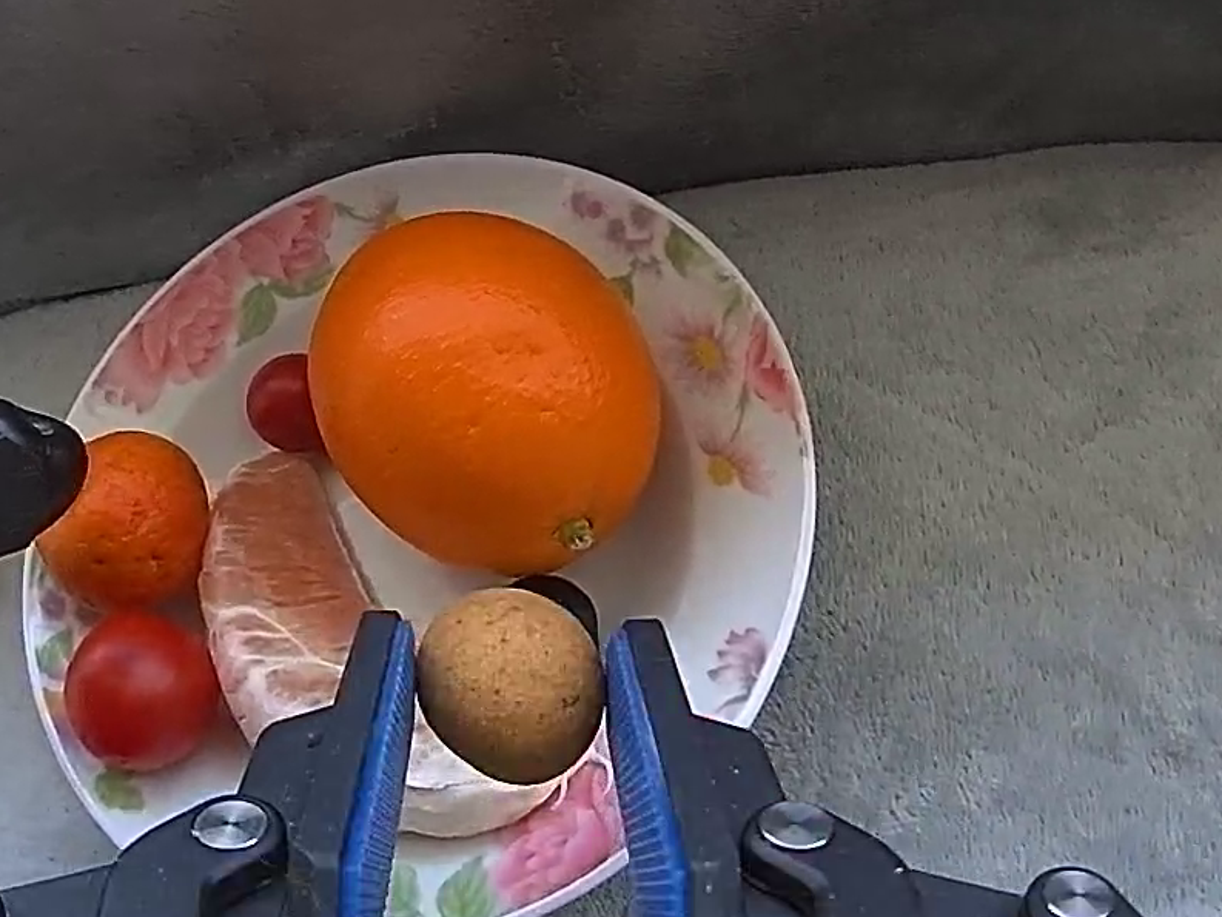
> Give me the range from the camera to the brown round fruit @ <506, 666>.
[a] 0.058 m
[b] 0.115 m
b
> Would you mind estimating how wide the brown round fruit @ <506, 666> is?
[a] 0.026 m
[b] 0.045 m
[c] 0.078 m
a
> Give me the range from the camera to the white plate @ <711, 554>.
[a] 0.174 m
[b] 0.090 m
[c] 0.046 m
a
